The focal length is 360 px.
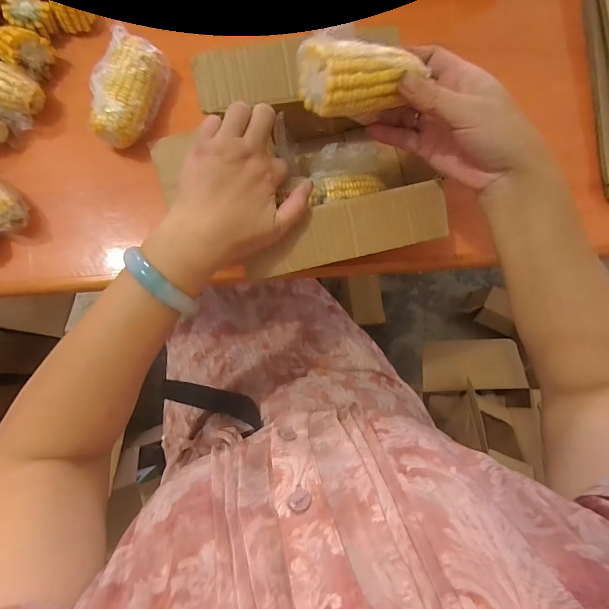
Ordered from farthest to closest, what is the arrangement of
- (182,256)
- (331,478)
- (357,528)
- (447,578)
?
(182,256), (331,478), (357,528), (447,578)

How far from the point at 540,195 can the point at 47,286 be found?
49.0cm

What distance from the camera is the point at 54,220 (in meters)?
0.401

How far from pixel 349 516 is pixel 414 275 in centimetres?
105.3

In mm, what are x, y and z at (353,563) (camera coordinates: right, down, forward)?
(23, 121, 167)

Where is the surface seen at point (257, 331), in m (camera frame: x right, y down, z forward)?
(-0.076, 0.044, 0.584)

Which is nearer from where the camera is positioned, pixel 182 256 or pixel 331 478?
pixel 331 478

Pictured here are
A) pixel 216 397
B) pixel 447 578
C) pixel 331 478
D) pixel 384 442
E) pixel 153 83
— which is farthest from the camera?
pixel 216 397

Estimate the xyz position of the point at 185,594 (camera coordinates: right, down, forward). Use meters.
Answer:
(-0.054, 0.131, 0.162)

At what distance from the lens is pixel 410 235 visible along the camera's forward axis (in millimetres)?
356

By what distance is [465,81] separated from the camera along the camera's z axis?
0.281 metres

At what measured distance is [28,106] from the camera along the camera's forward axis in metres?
0.381

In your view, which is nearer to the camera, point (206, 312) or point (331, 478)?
point (331, 478)

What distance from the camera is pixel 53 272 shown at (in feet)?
1.308

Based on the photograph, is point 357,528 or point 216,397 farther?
point 216,397

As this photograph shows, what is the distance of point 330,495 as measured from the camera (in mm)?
200

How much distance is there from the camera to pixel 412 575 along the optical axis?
0.521ft

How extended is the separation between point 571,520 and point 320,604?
0.437 ft

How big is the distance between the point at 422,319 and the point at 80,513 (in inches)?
42.19

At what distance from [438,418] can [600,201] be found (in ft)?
1.914

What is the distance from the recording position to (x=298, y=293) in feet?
1.889

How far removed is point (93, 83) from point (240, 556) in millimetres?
434

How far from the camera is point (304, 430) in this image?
27.1cm
